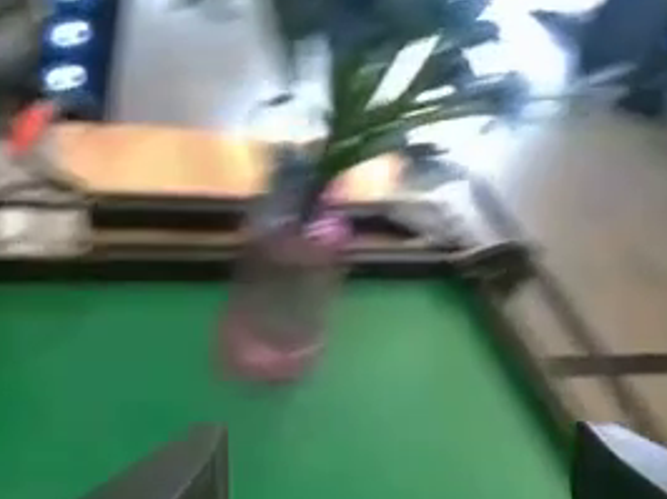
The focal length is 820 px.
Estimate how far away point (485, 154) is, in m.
2.76
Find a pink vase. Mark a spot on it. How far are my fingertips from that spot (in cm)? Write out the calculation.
Where the fingertips would meet: at (423, 462), depth ≈ 10.9 cm
Pink vase: at (289, 267), depth ≈ 44.9 cm
Forward = object depth - fingertip depth = 44.9 - 10.9 = 34.0 cm
Right of the fingertips ≈ -4.1 cm
Down from the fingertips ≈ -4.9 cm
Straight-line distance = sqrt(forward^2 + right^2 + down^2) = sqrt(34.0^2 + (-4.1)^2 + (-4.9)^2) = 34.6 cm
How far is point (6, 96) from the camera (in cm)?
42.3
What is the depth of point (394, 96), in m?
0.38
